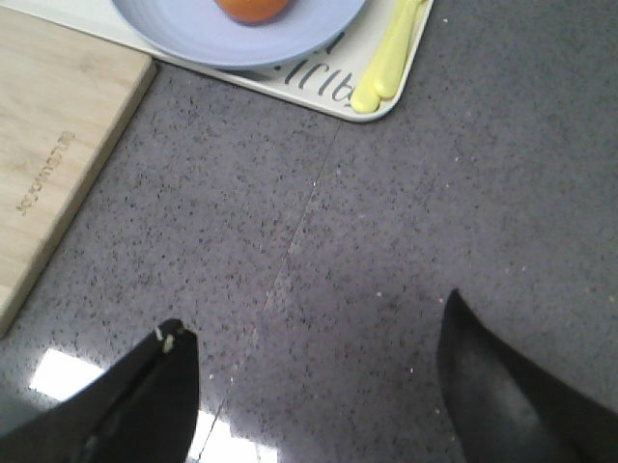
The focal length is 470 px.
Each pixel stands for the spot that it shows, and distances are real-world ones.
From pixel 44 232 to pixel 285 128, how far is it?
18.9 cm

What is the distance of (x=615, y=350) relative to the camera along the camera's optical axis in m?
0.324

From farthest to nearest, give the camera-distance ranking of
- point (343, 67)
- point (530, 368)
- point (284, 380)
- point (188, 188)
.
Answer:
point (343, 67) → point (188, 188) → point (284, 380) → point (530, 368)

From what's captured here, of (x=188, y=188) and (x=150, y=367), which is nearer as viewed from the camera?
(x=150, y=367)

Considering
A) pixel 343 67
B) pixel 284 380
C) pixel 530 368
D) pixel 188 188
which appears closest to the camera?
pixel 530 368

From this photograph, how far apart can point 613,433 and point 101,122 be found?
1.213 feet

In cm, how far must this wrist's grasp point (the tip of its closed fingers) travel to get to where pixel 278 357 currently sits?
21.2

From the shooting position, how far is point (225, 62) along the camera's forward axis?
1.205ft

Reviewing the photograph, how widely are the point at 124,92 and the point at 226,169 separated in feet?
0.326

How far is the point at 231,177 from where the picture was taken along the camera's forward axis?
361 mm

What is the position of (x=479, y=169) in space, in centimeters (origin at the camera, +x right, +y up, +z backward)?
(13.3, 3.9, -36.6)

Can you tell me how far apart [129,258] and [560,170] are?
0.328m

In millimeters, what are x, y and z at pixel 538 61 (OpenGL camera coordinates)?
(193, 132, -398)

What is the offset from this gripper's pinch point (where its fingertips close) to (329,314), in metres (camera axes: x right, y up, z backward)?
(0.013, -0.033, -0.211)

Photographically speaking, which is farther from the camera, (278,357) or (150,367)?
(278,357)

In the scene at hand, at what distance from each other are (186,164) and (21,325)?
15.9 centimetres

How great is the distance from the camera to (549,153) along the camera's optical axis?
1.216 ft

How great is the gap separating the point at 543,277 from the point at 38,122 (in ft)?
1.274

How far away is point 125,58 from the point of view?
0.378 metres

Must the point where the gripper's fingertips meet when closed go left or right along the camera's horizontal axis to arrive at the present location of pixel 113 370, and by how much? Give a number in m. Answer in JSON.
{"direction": "left", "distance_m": 0.039}

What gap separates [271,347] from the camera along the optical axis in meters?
0.321

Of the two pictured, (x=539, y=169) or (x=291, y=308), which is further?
(x=539, y=169)

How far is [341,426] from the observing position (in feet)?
1.002

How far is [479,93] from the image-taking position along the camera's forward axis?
388 mm

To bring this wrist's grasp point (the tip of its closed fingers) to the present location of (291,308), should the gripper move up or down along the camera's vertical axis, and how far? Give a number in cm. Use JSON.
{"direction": "down", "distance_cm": 2.9}

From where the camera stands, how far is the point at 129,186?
0.361 metres

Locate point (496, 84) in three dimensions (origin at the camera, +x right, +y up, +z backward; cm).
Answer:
(15.5, 11.1, -39.0)
